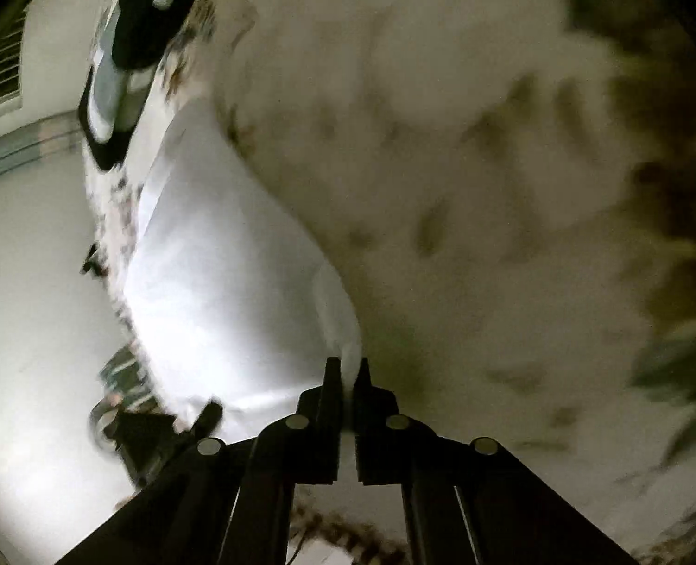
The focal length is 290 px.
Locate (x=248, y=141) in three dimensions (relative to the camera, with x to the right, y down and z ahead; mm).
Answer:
(-42, -60, 104)

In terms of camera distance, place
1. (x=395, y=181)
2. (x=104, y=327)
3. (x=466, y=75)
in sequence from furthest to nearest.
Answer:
(x=104, y=327) → (x=395, y=181) → (x=466, y=75)

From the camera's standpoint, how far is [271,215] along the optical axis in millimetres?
111

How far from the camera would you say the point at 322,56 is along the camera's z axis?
0.230 ft

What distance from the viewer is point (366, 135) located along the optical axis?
0.076 m

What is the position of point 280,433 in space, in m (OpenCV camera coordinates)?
(-0.018, 0.040, 0.067)

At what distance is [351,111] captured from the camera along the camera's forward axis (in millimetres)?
75

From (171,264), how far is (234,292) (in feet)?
0.235

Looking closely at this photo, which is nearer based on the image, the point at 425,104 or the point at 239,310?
the point at 425,104

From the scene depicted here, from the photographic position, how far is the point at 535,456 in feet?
0.249

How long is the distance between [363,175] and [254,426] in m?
0.178

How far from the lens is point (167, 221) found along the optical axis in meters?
0.154

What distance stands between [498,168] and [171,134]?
0.576ft

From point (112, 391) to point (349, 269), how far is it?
184.2 cm

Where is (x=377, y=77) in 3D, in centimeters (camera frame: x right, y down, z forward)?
(0.9, -5.8, 6.5)

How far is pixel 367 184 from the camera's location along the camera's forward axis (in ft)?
0.269

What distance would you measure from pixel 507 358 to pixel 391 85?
85 millimetres

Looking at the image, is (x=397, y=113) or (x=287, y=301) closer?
(x=397, y=113)

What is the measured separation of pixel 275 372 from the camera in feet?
0.457

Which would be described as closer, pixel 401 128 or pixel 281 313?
pixel 401 128

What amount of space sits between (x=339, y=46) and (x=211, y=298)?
139mm

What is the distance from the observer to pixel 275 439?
6.4 centimetres

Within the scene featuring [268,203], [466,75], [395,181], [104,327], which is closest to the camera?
[466,75]
